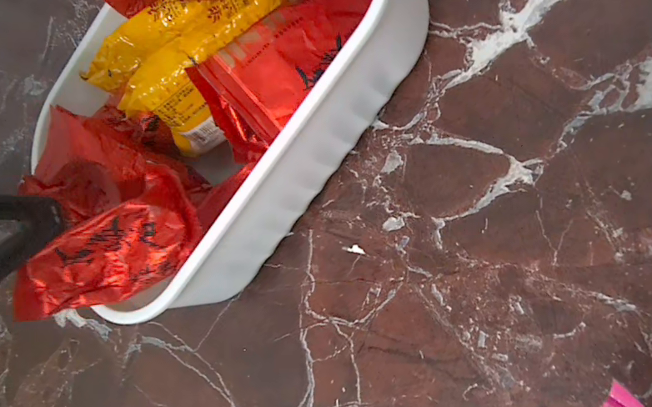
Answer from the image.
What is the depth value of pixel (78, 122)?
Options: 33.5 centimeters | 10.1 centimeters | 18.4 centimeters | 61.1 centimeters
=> 33.5 centimeters
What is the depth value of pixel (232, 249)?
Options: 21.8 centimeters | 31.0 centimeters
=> 31.0 centimeters
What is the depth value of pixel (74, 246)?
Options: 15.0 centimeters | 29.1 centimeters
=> 29.1 centimeters
